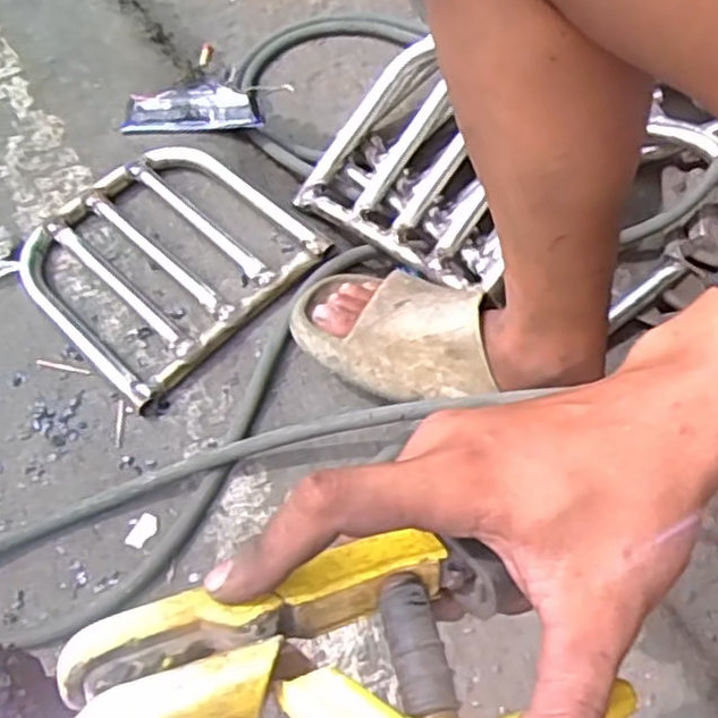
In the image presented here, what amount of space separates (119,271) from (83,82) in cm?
29.3

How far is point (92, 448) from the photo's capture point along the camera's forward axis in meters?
0.70

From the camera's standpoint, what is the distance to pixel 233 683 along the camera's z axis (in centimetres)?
22.9

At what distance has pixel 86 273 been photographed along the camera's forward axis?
0.79 metres

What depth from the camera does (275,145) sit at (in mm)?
913

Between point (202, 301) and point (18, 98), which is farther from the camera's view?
point (18, 98)

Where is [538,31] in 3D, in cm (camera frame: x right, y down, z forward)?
(8.6, -15.8, 38.3)

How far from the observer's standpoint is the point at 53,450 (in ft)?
2.32

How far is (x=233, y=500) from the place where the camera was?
671 millimetres

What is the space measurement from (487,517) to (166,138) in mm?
742

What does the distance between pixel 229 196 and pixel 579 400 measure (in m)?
0.62

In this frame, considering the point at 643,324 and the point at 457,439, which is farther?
the point at 643,324

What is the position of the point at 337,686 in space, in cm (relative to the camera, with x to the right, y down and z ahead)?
(-0.6, 9.9, 24.2)

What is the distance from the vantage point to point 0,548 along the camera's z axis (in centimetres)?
65.3

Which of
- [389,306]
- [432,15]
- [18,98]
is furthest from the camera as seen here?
[18,98]

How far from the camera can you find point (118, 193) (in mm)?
831

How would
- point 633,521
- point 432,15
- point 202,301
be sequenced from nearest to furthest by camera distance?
point 633,521 < point 432,15 < point 202,301

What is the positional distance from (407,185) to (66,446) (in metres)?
0.42

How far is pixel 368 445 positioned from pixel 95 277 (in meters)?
0.33

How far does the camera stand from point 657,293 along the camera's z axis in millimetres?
770

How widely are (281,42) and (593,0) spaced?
74.8 cm

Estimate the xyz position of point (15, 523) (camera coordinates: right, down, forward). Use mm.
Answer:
(-289, 138, 673)
